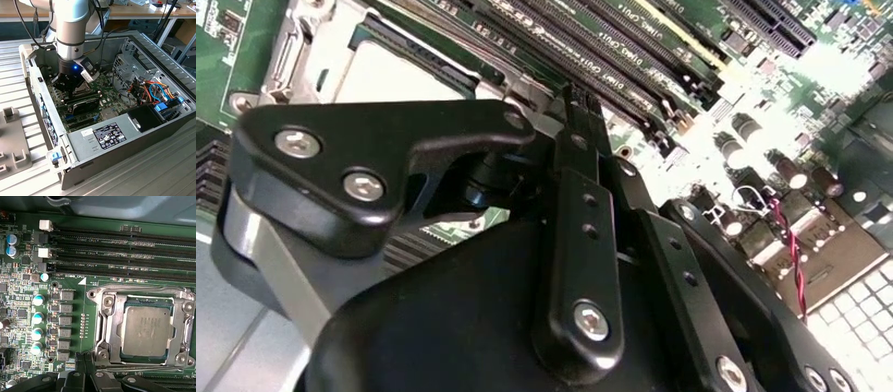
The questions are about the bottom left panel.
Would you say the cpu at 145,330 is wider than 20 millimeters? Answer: Yes
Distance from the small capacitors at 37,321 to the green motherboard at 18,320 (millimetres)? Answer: 19 millimeters
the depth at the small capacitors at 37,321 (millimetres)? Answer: 156 millimeters
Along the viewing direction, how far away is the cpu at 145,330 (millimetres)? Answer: 159 millimeters
